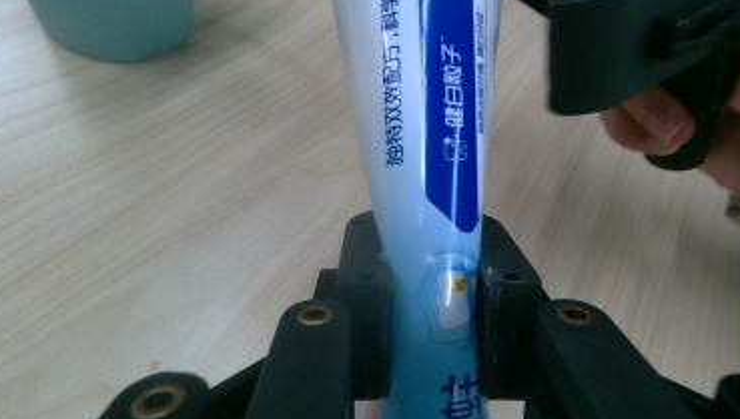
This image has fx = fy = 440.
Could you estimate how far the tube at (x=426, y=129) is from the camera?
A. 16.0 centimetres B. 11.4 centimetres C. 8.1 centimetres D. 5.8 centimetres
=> C. 8.1 centimetres
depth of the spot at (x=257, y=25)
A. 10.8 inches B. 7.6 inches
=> A. 10.8 inches
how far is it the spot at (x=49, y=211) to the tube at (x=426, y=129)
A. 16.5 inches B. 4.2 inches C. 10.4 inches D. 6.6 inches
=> D. 6.6 inches
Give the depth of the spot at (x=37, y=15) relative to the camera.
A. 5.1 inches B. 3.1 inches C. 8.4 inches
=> C. 8.4 inches
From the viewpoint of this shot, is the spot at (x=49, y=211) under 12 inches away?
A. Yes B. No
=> A. Yes
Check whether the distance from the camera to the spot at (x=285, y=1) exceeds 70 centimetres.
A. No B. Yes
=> A. No
